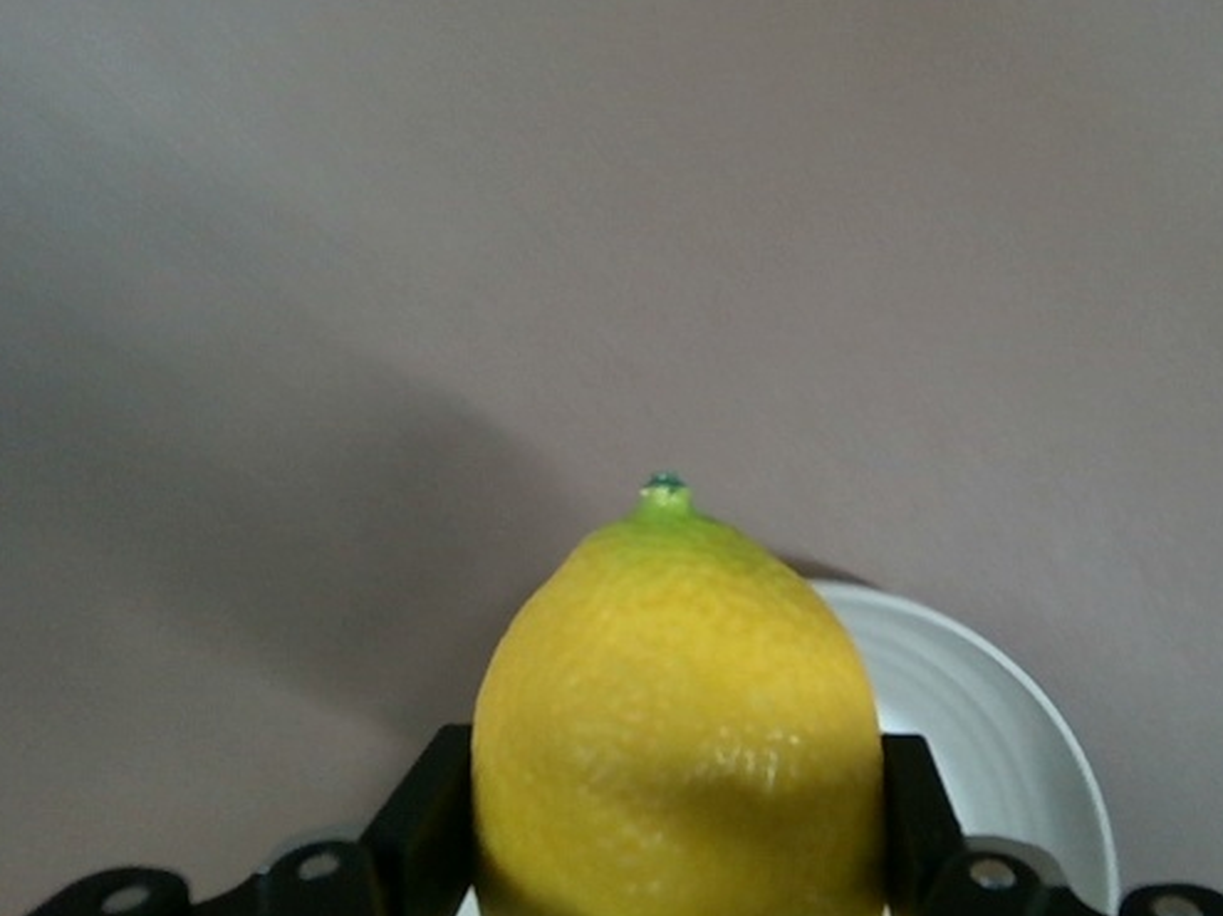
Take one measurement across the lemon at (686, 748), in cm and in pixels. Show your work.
Actual span ≈ 5.8 cm
Edges: (474, 748), (880, 748)
Span in the image = 880 - 474 = 406 px
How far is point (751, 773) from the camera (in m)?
0.122
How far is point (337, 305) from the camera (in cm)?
26.5
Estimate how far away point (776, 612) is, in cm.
13.8
